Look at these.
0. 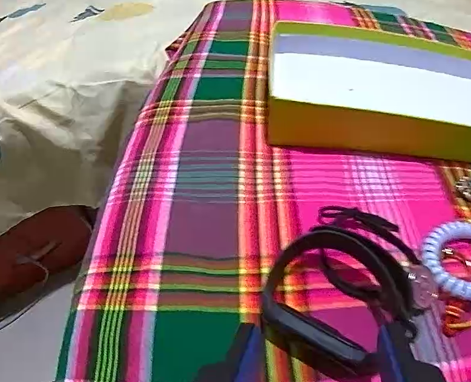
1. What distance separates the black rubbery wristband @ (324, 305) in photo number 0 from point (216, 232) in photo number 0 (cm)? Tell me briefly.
Just about 6.4 cm.
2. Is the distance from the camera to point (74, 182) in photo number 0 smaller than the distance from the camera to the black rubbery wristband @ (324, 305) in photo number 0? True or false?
False.
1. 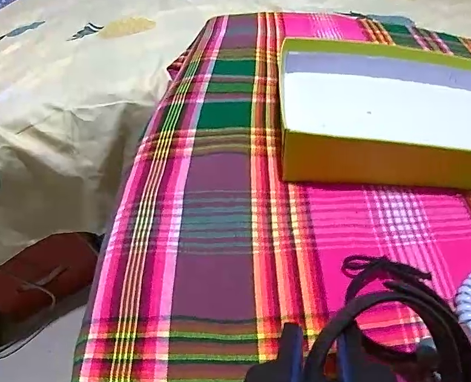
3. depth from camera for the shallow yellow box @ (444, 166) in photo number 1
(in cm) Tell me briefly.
I'd estimate 18.7 cm.
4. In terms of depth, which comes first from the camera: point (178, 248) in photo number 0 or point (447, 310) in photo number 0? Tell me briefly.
Point (447, 310) in photo number 0 is closer to the camera.
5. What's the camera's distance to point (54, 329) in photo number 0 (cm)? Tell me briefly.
The depth is 66.7 cm.
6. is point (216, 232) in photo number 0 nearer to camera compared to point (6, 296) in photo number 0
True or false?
True.
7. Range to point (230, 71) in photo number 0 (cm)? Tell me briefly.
Around 30.4 cm.
